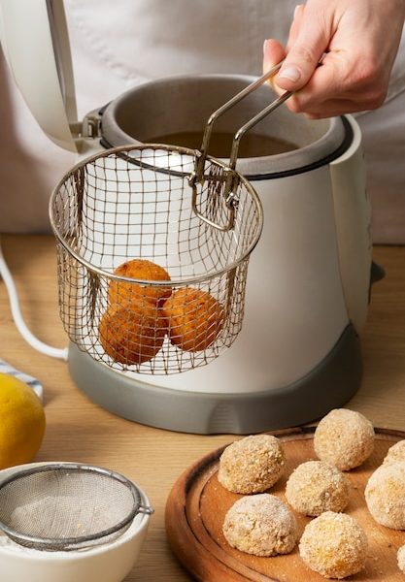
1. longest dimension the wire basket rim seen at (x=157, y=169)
around 15 cm
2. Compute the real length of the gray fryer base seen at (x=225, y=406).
around 21 cm
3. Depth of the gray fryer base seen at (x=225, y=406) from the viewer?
around 120 cm
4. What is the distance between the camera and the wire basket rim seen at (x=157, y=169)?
around 114 cm
